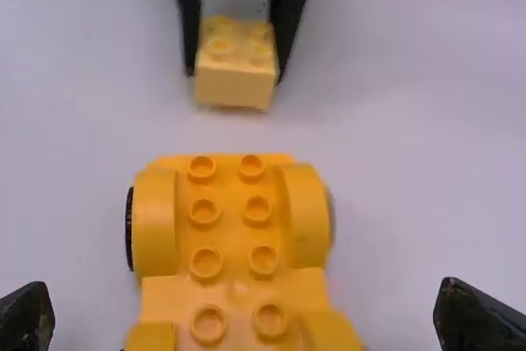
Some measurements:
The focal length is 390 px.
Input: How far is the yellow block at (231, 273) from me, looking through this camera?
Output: 11.0 cm
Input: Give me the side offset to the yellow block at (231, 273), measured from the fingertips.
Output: 0.4 cm left
